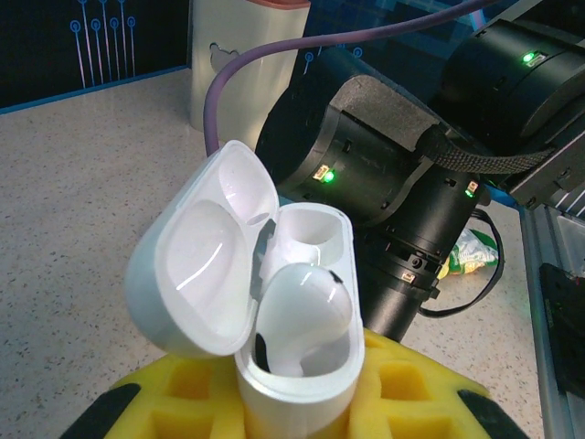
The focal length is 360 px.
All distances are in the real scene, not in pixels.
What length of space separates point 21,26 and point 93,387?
0.504 meters

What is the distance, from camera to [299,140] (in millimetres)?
150

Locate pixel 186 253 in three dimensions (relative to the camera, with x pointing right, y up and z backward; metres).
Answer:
(-0.017, -0.006, -0.059)

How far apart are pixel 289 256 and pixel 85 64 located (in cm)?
66.7

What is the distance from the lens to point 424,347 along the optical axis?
1.111 feet

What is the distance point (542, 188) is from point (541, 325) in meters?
0.321

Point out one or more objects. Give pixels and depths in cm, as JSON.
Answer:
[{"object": "charging case", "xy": [242, 274], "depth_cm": 6.8}]

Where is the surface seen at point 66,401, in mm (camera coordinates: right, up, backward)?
(-151, -122, -235)

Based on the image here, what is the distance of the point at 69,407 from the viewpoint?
0.764ft

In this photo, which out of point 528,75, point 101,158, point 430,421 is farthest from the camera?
point 101,158

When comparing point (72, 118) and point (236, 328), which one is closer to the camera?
point (236, 328)

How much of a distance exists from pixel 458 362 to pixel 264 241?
12.94 inches

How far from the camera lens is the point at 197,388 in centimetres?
7.1

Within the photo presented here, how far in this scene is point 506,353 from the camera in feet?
1.166

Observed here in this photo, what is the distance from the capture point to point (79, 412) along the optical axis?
233 millimetres

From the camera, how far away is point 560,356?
359 millimetres

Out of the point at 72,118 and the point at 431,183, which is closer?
the point at 431,183

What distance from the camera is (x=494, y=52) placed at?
6.71 inches
